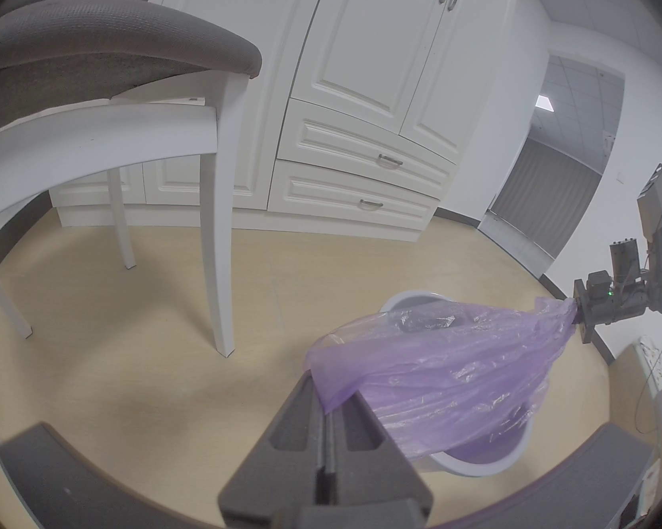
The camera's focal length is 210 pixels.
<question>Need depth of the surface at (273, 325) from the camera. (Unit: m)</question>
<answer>Approximately 0.432m</answer>
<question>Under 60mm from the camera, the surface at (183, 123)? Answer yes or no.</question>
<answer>No</answer>
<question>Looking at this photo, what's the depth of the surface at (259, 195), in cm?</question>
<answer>Approximately 63.2cm</answer>
